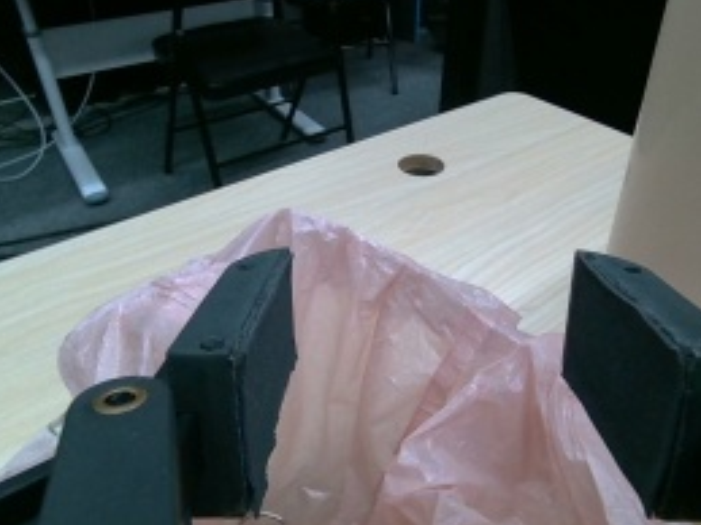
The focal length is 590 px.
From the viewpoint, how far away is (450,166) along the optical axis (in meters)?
0.627

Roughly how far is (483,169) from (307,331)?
42.0 cm

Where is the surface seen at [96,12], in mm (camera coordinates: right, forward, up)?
(-808, 1916, 799)

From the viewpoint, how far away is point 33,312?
453 mm

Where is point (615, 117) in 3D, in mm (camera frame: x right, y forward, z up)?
(691, 1492, 377)

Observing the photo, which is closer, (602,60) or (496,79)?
(602,60)

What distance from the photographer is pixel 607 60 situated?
4.746 feet

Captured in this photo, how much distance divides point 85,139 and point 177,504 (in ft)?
7.532

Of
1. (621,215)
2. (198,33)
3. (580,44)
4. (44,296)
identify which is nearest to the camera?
(621,215)

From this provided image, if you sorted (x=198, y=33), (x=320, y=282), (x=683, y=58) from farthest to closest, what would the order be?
(x=198, y=33) → (x=320, y=282) → (x=683, y=58)

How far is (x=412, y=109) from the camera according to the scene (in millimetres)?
2226

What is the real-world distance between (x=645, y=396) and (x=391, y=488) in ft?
0.486

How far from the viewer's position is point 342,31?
104.71 inches

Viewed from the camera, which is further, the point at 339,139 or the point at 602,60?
the point at 339,139

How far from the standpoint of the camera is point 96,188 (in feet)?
5.818

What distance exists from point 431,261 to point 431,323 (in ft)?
0.870

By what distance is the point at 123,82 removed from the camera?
7.468ft

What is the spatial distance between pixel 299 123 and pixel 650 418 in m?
2.090

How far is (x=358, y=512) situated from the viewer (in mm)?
275

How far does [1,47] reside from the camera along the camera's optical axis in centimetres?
191.4

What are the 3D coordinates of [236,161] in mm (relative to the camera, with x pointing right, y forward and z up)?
(-356, 1884, 321)

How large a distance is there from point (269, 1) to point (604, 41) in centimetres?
114.3

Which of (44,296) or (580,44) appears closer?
(44,296)
